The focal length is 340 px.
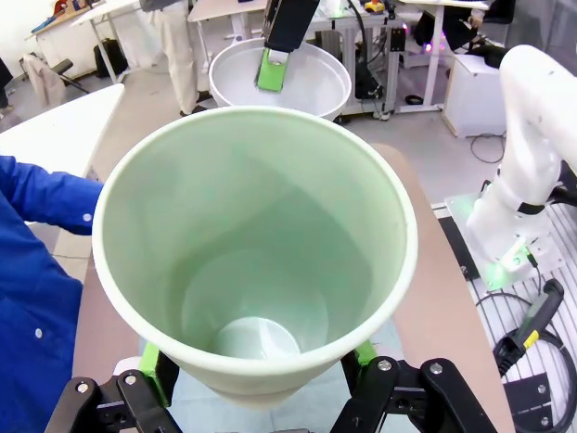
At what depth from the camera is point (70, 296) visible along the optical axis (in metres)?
0.47

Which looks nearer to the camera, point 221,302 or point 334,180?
point 334,180

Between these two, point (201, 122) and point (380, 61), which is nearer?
point (201, 122)

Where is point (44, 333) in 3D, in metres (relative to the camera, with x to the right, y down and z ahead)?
(-0.360, 0.171, 0.382)

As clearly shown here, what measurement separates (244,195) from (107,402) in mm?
99

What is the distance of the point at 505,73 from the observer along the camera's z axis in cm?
43.3

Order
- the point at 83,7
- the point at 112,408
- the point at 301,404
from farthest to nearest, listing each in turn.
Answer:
the point at 83,7 > the point at 301,404 > the point at 112,408

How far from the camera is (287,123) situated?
122 millimetres

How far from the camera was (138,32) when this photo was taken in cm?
264.4

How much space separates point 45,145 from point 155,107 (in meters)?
1.75

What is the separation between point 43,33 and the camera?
249.7cm

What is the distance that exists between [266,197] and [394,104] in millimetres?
2270

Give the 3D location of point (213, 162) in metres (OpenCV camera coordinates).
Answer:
(-0.029, -0.021, 0.129)

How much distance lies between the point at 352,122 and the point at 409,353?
1.92 m

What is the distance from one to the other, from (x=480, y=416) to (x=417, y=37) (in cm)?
255.3

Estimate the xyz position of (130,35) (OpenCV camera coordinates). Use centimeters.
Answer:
(-149.5, -173.2, 264.0)

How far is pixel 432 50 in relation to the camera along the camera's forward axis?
1754 millimetres

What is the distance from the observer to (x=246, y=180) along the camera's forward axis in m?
0.14

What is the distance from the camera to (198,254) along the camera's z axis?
0.15 m

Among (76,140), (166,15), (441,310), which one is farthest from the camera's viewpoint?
(166,15)

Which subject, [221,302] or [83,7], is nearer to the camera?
[221,302]

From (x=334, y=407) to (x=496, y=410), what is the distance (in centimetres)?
21.4

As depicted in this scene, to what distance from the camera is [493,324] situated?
52.9 cm
